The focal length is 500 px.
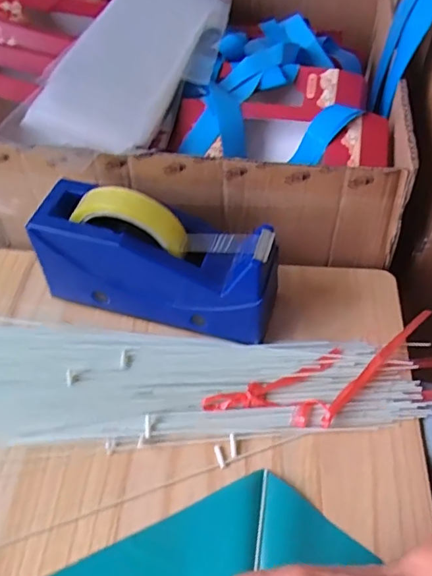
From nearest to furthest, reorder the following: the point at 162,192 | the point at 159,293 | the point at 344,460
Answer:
the point at 344,460
the point at 159,293
the point at 162,192

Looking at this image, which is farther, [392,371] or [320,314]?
[320,314]

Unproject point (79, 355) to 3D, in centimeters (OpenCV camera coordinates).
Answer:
(-11.6, 5.8, 43.2)

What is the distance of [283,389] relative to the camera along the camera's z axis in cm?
40.7

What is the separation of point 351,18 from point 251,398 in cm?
58.6

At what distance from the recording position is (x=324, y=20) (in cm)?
72.2

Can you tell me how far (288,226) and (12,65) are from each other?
321 millimetres

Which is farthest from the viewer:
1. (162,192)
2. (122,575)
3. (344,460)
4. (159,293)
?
(162,192)

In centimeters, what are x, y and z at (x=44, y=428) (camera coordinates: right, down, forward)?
(-13.4, 10.9, 39.6)

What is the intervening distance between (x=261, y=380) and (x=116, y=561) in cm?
16.7

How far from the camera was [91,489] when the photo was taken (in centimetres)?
37.3

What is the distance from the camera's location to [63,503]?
368 mm

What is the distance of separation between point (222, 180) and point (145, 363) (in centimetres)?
17.5

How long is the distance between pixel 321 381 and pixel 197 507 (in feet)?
0.453

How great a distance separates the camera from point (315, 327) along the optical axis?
0.479m

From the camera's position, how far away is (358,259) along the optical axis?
0.495m

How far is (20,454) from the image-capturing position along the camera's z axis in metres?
0.386

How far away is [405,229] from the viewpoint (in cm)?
54.1

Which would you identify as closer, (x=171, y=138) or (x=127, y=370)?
(x=127, y=370)

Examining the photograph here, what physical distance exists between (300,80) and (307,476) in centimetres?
39.2

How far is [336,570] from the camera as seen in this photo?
0.865 feet

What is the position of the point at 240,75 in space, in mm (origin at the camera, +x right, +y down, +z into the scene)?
(25, -223, 524)

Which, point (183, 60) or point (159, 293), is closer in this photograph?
point (159, 293)
